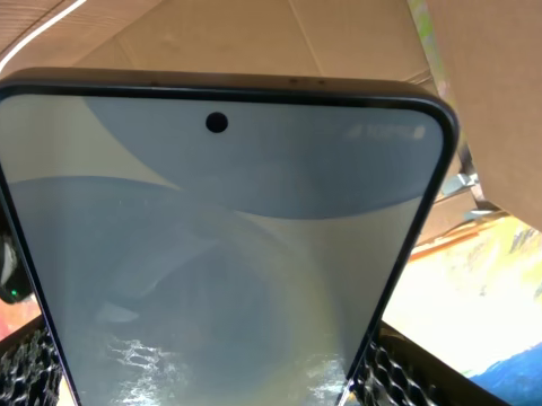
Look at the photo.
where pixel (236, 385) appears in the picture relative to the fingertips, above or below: below
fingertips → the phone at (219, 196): 0.05 m
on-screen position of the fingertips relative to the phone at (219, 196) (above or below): below
